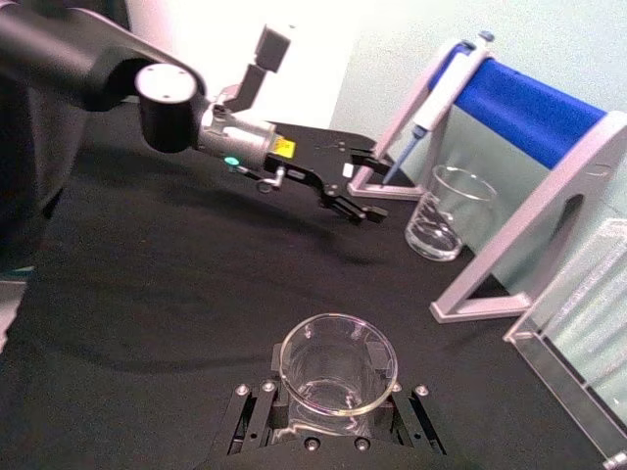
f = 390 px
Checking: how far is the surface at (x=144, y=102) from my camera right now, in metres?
0.377 m.
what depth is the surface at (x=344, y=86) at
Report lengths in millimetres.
1082 mm, roughly.
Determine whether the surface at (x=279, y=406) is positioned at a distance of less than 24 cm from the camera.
yes
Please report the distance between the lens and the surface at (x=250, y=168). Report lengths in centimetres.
I'd estimate 43.5 cm.
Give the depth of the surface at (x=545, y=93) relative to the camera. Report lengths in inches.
Close to 16.4 in.
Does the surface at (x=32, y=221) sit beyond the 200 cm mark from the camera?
no
